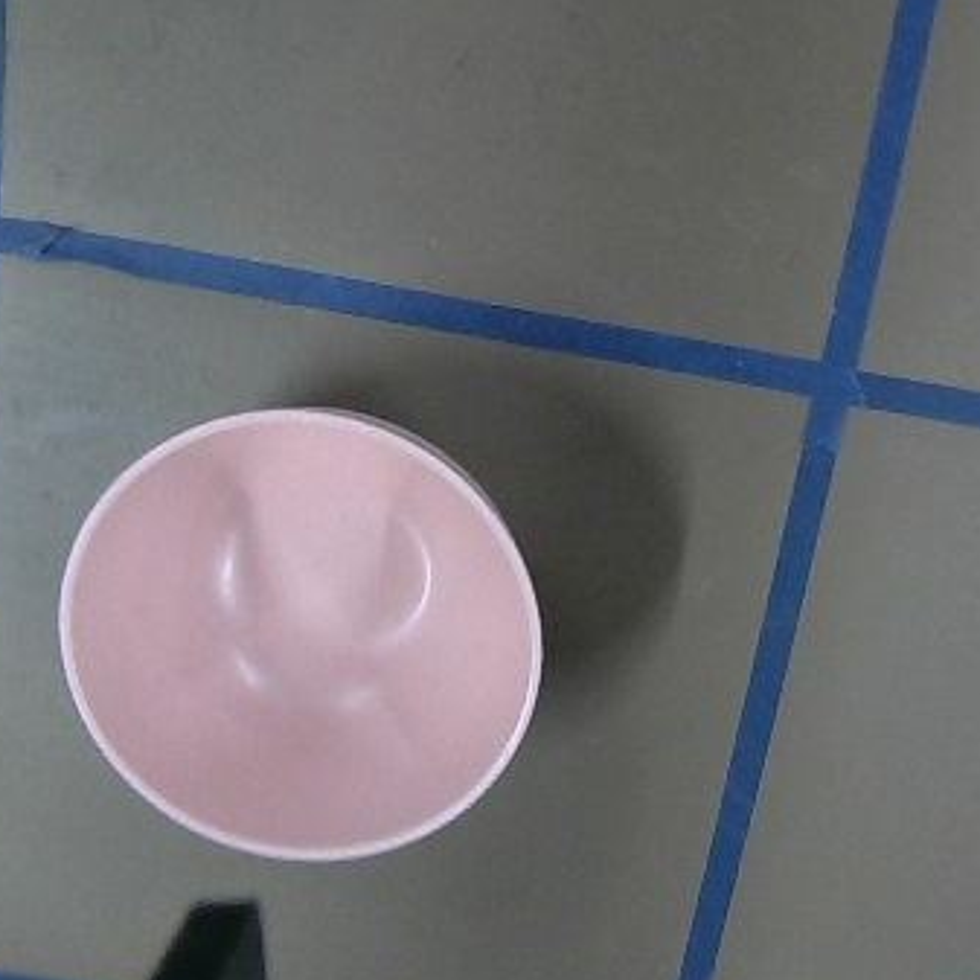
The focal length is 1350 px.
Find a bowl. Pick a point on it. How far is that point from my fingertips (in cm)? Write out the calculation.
Where the fingertips would meet: at (667, 927), depth ≈ 16.0 cm
Bowl: at (300, 626), depth ≈ 38.6 cm
Forward = object depth - fingertip depth = 38.6 - 16.0 = 22.6 cm
Right of the fingertips ≈ -8.8 cm
Down from the fingertips ≈ -0.5 cm
Straight-line distance = sqrt(forward^2 + right^2 + down^2) = sqrt(22.6^2 + (-8.8)^2 + (-0.5)^2) = 24.3 cm
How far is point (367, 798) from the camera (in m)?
0.365
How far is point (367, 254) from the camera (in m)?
0.363
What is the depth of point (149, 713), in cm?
35.8
